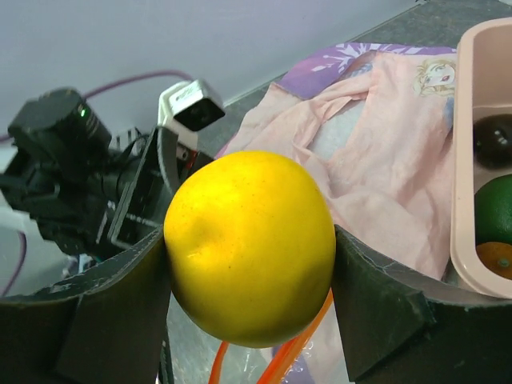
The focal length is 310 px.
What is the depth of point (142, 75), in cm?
63.1
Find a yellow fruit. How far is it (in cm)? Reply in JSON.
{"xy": [250, 228], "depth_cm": 10.7}
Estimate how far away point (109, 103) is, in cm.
65.3
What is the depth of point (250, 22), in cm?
62.1
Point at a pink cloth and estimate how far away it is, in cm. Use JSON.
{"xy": [385, 183], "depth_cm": 37.6}
